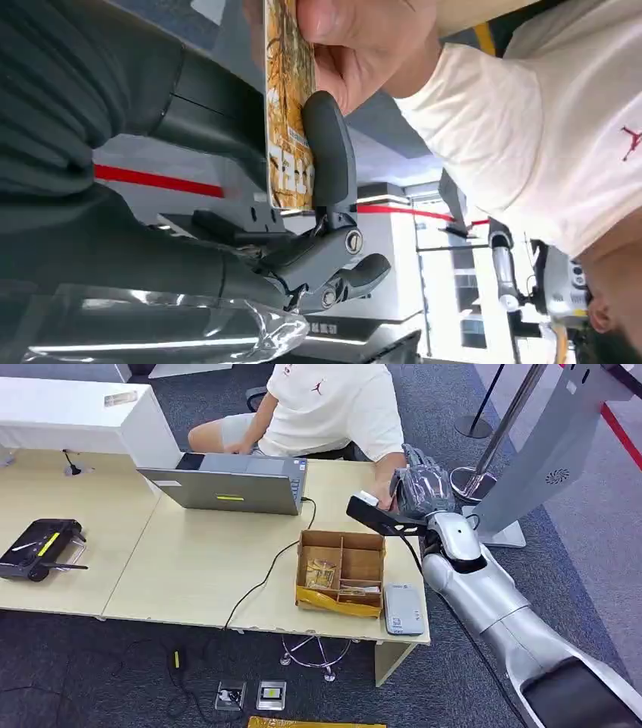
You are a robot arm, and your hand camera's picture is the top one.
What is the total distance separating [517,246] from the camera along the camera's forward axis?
5.362ft

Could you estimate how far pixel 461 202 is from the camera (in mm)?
3491

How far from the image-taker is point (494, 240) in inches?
65.78

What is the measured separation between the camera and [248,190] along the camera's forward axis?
3.816 ft

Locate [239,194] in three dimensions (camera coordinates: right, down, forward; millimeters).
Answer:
(-282, 35, 1132)

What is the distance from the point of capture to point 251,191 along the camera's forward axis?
3.834 ft

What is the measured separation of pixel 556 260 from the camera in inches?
56.93

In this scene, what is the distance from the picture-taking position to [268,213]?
46.95 inches

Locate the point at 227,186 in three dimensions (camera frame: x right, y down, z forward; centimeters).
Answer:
(-33.2, 0.7, 115.9)

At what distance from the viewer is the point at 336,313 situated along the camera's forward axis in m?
5.980

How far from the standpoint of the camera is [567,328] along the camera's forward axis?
1.409 metres
